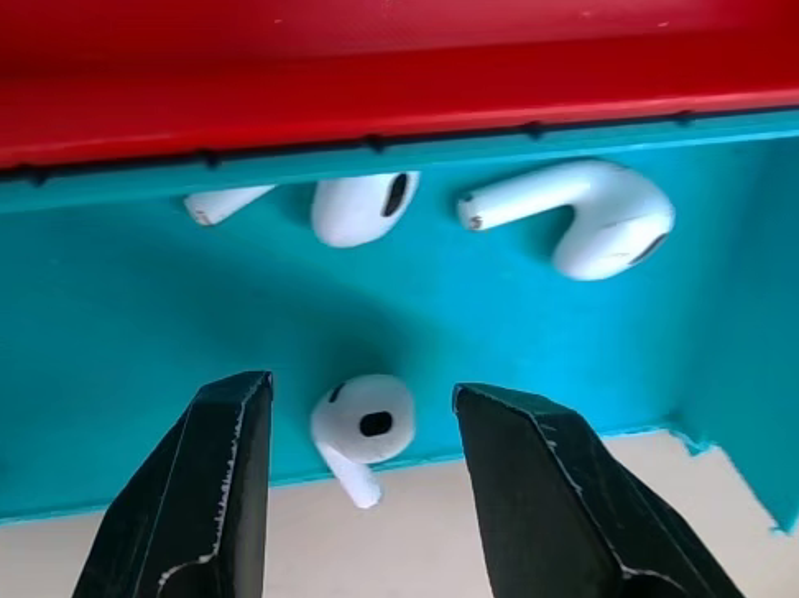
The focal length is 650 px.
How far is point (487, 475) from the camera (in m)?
0.096
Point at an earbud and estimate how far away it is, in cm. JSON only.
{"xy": [354, 209], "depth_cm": 8.0}
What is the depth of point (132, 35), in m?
0.074
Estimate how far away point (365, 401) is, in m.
0.104
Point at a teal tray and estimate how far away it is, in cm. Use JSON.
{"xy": [87, 308], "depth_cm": 9.2}
